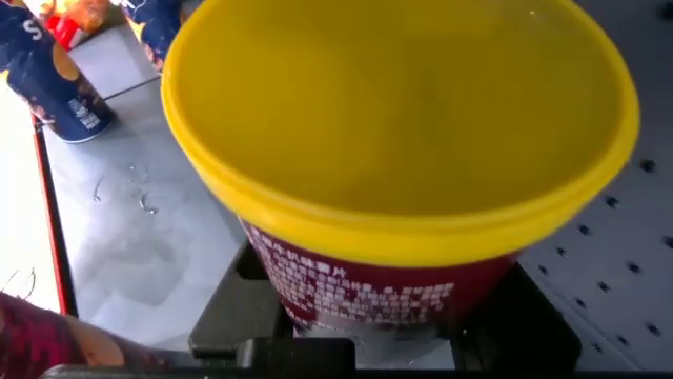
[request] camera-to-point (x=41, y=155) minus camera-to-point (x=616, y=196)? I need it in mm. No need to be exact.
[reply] 248
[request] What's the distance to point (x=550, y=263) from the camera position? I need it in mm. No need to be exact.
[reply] 195
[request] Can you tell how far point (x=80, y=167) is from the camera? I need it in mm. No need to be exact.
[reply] 370
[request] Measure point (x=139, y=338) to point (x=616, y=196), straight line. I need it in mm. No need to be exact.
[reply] 306
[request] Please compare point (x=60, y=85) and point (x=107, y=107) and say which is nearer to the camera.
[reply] point (x=60, y=85)
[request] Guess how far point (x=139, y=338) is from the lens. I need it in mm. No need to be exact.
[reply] 257
